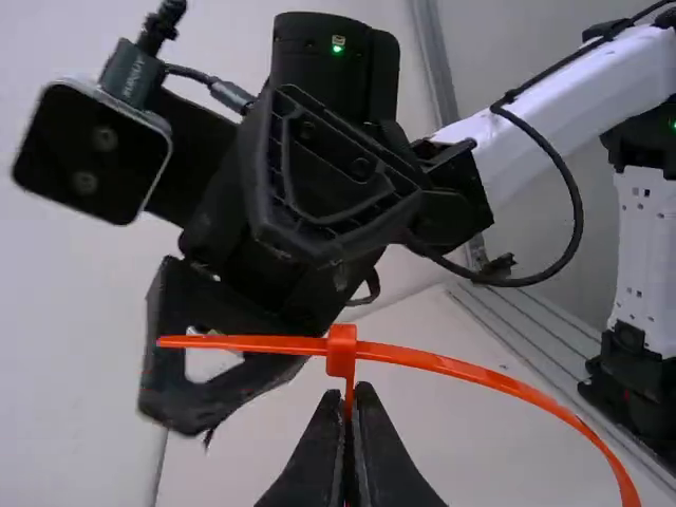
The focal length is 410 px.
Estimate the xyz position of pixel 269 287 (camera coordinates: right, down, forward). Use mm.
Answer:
(-32, 13, 172)

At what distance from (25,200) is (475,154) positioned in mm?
805

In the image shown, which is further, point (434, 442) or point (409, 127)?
point (409, 127)

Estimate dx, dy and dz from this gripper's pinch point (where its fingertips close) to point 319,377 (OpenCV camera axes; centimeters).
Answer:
(-5.7, 21.2, 75.2)

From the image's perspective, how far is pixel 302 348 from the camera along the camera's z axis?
9.0cm

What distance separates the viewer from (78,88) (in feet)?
0.456

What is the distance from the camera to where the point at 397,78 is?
241 millimetres

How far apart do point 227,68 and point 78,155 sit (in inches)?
26.80

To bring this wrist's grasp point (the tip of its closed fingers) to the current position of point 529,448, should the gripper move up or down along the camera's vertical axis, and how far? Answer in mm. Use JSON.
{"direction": "down", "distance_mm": 232}

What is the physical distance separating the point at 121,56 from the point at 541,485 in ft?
2.029

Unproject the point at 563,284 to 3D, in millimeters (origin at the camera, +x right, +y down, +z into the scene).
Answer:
(555, 70, 1052)

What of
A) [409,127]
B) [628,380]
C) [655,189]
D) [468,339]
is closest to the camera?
[655,189]

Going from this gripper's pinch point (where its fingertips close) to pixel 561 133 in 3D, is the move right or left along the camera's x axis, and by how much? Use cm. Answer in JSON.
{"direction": "right", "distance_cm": 15.0}

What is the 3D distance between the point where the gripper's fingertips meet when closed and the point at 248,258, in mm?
91

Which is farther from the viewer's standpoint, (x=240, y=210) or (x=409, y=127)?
(x=409, y=127)

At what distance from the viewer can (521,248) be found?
1006 millimetres

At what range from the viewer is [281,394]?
33.07 inches

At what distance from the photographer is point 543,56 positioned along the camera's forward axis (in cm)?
86.6

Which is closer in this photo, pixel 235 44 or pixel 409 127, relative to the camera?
pixel 235 44

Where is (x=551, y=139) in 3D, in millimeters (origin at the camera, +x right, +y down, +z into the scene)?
(143, -82, 285)

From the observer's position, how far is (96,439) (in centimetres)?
64.3

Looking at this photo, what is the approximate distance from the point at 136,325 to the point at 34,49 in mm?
529

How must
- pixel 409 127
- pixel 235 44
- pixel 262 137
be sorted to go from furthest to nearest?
pixel 409 127 → pixel 235 44 → pixel 262 137

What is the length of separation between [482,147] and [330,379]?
66.6cm

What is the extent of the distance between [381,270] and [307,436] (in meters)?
0.906

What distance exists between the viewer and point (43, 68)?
26.50 inches

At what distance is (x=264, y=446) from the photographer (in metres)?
0.731
